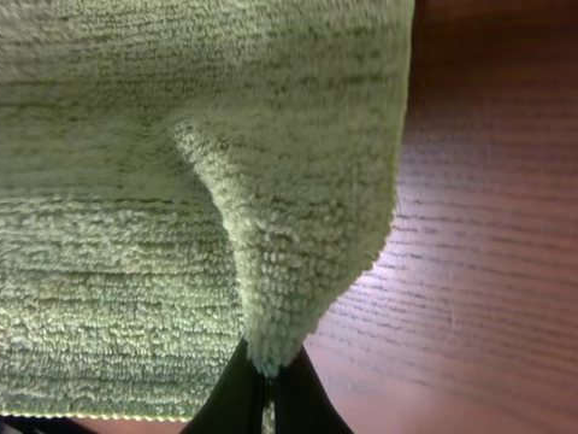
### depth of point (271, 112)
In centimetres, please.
10.8 centimetres

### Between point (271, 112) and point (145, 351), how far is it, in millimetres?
87 millimetres

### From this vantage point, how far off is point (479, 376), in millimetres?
149 millimetres

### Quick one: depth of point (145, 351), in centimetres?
12.7 centimetres

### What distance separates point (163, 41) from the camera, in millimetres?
116 millimetres

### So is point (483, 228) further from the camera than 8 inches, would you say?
no

